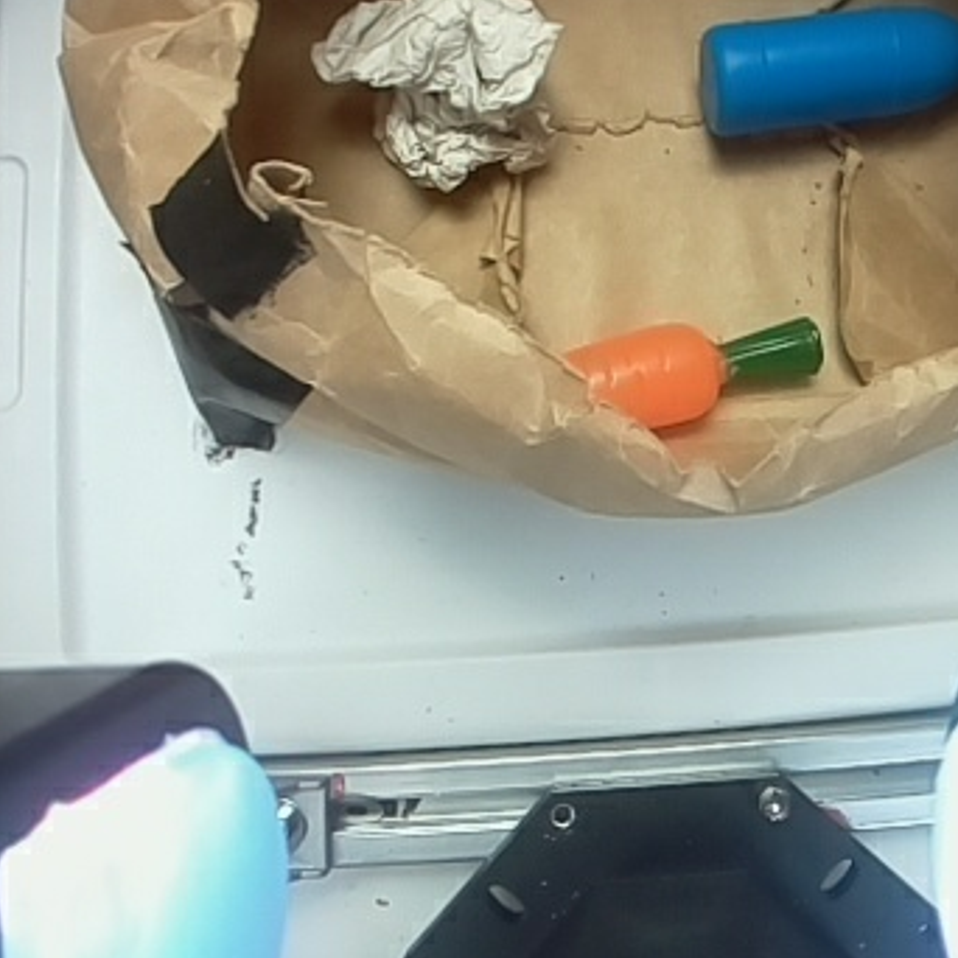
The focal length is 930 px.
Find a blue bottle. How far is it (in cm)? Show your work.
Pixel: (847, 63)
Edges: (868, 9), (880, 117)
Apparent size = √((880 − 868)² + (117 − 9)²) = 109 px
Actual size ≈ 3.2 cm
Distance = focal length × actual size ÷ apparent size = 930 × 3.2 ÷ 109 = 27.3 cm
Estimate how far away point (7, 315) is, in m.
0.287
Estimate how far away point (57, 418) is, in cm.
28.4
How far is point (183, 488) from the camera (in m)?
0.282
